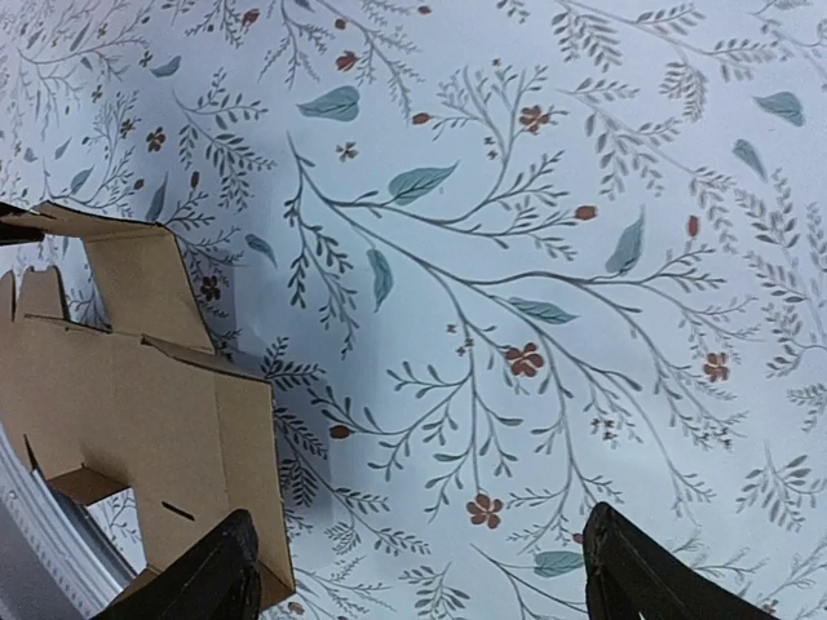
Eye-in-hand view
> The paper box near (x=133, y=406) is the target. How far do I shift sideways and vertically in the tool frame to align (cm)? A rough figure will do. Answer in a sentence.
Move the gripper 17 cm left and 6 cm down.
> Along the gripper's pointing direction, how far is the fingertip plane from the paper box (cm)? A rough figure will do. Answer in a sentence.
It's 12 cm.
